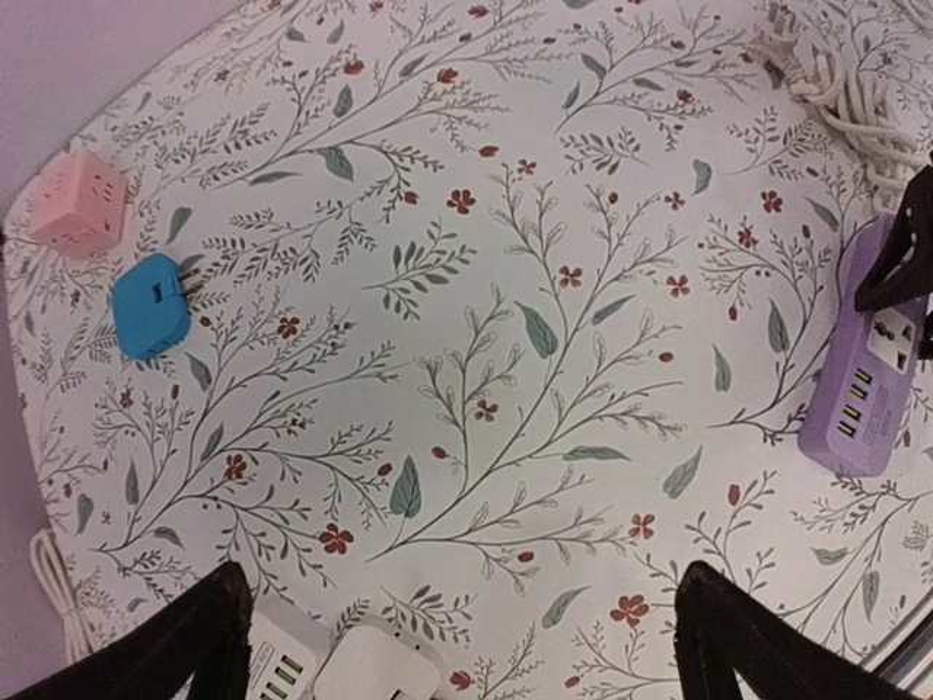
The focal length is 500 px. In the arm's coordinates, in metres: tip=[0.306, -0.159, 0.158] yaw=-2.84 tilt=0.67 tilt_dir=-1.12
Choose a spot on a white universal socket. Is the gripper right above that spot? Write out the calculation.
White universal socket: at (892, 334)
Going straight down, the gripper lands at: (499, 514)
Gap right in the image ≈ 0.228 m
Gap up in the image ≈ 0.082 m
Image right, in the arm's axes = (cos(yaw), sin(yaw)) = (cos(-2.84), sin(-2.84)) = (-0.955, -0.297)
Image up, in the arm's axes = (-sin(yaw), cos(yaw)) = (0.297, -0.955)
Move = gap right * image right + gap up * image up = 0.228 * (-0.955, -0.297) + 0.082 * (0.297, -0.955) = (-0.193, -0.146) m
Target = tip + move = (0.306, -0.159) + (-0.193, -0.146) = (0.113, -0.305) m
Length of the move = sqrt((-0.193)^2 + (-0.146)^2) = 0.242 m
Lined up (within 0.02 m)? 0.242 >= 0.02, so no
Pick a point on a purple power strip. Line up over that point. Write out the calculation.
Purple power strip: at (850, 426)
Going straight down, the gripper lands at: (499, 514)
Gap right in the image ≈ 0.188 m
Gap up in the image ≈ 0.034 m
Image right, in the arm's axes = (cos(yaw), sin(yaw)) = (cos(-2.84), sin(-2.84)) = (-0.955, -0.297)
Image up, in the arm's axes = (-sin(yaw), cos(yaw)) = (0.297, -0.955)
Move = gap right * image right + gap up * image up = 0.188 * (-0.955, -0.297) + 0.034 * (0.297, -0.955) = (-0.169, -0.088) m
Target = tip + move = (0.306, -0.159) + (-0.169, -0.088) = (0.137, -0.247) m
Length of the move = sqrt((-0.169)^2 + (-0.088)^2) = 0.191 m
Lined up before moving (within 0.02 m)? 0.191 >= 0.02, so no
